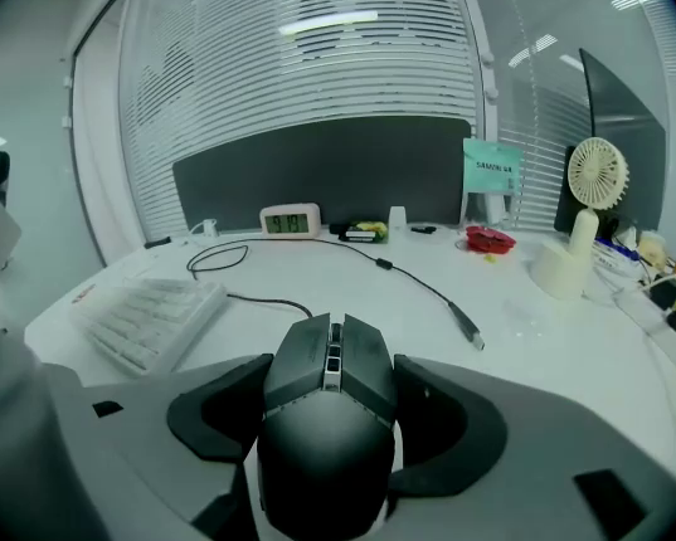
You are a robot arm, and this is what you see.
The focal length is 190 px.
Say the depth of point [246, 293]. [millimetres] 247 millimetres.
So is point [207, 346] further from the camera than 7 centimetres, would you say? Yes.
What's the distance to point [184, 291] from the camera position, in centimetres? 18.9 centimetres.
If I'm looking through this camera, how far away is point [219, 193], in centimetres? 45.2 centimetres.
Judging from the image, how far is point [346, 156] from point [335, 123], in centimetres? 7.6 centimetres.
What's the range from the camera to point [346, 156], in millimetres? 374 millimetres.
